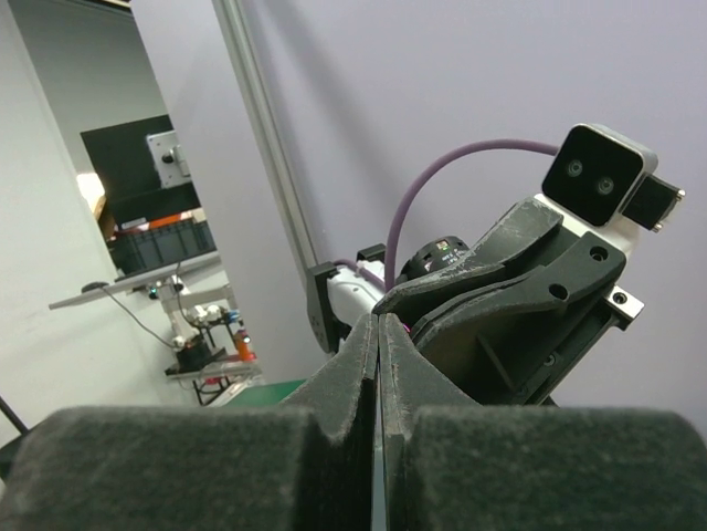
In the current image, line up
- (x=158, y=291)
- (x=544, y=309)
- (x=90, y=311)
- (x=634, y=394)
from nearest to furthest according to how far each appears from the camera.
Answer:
1. (x=544, y=309)
2. (x=634, y=394)
3. (x=158, y=291)
4. (x=90, y=311)

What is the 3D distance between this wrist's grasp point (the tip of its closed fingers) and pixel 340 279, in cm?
34.5

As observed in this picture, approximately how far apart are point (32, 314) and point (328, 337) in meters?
2.576

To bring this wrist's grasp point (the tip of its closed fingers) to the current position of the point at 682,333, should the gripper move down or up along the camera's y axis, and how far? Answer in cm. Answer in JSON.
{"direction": "down", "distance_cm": 7.1}

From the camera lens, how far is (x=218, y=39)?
88.2 cm

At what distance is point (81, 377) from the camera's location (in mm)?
2698

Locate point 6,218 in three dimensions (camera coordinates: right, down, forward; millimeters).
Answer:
(-1755, -237, 2520)

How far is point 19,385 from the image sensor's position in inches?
95.32

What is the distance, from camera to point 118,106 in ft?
10.616

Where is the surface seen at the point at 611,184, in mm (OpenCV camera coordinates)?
(127, -40, 228)

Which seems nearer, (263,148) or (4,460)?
(263,148)

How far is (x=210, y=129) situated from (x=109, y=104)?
8.756 feet

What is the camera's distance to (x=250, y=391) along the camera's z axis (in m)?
0.980

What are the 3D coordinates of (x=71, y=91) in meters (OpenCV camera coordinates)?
(-1.681, -1.038, 2.963)

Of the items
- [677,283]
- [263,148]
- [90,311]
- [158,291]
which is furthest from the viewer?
[90,311]

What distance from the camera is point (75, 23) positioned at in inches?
120.78

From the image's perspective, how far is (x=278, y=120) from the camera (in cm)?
75.6

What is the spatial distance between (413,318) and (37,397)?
2.901m

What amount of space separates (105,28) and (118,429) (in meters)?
3.929

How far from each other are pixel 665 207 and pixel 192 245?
131.43 inches

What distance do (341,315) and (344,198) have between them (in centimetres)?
28.1

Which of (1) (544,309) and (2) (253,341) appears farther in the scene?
(2) (253,341)

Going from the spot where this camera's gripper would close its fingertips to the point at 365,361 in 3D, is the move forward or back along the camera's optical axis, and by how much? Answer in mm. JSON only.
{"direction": "back", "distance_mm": 47}

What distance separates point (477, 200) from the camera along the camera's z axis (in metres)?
0.658

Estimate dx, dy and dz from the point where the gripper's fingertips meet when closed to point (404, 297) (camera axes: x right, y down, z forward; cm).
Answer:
(0.9, -0.8, 0.3)

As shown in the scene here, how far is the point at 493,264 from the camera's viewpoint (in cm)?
19.3
